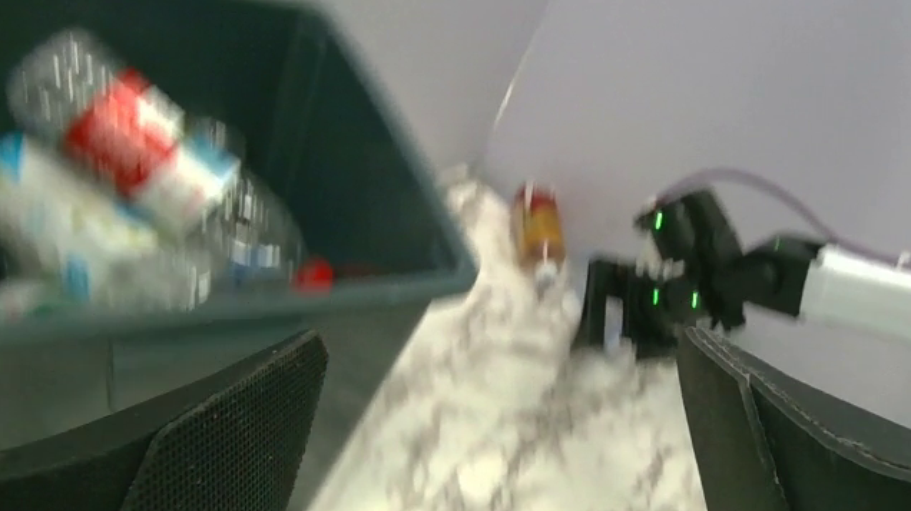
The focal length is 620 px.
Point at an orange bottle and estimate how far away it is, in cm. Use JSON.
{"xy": [534, 208], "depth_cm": 93.7}
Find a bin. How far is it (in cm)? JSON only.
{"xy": [248, 57], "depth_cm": 49.5}
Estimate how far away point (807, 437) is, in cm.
8.5
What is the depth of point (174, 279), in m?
0.394
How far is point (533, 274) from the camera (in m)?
0.904
